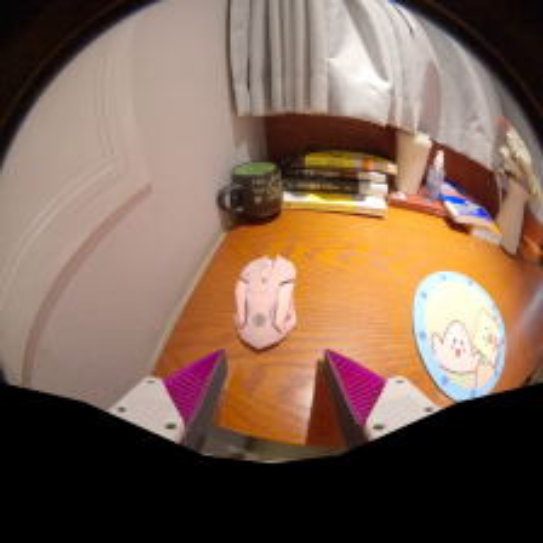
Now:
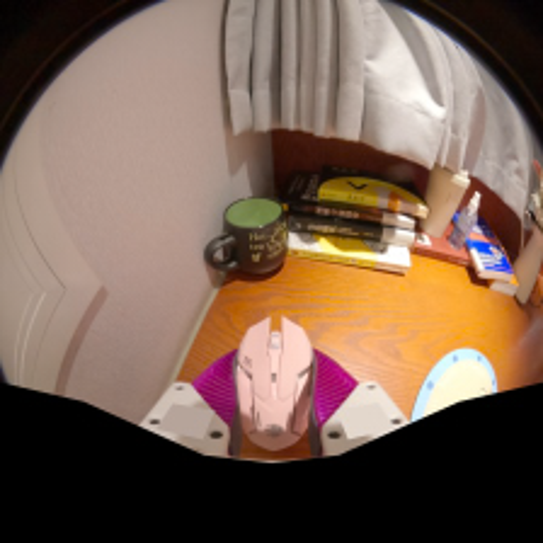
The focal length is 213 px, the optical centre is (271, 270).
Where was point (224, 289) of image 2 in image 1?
[231, 233]
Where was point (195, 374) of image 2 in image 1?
[205, 292]
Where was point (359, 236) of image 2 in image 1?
[341, 190]
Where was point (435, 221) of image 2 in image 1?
[406, 179]
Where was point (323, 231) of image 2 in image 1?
[311, 188]
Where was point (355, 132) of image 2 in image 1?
[323, 106]
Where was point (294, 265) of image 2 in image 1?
[288, 214]
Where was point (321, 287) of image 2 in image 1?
[312, 226]
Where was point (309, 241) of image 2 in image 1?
[299, 196]
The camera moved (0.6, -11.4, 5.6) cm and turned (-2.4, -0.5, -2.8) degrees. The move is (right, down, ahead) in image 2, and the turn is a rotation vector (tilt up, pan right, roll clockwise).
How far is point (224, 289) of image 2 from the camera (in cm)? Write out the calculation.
Same point in image 1: (231, 233)
Lens distortion: small
With the camera's turn undone = (231, 233) rotated by (2.4, 0.5, 2.8) degrees = (235, 222)
Parallax in y = 222 - 289 = -67 px
Pixels from centre = 222 - 270 = -48 px
Depth = (focal length * move down - pixels from centre * move ahead) / parallax = (213 * (-11.4) - (-48) * 5.6) / (-67) = (-2428.2 - (-268.8)) / (-67) = -2159.4 / (-67) = 32.2 cm
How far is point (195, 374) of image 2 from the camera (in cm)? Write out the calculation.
Same point in image 1: (205, 292)
Lens distortion: too large to triangulate
Depth by eye ~ 22.6 cm
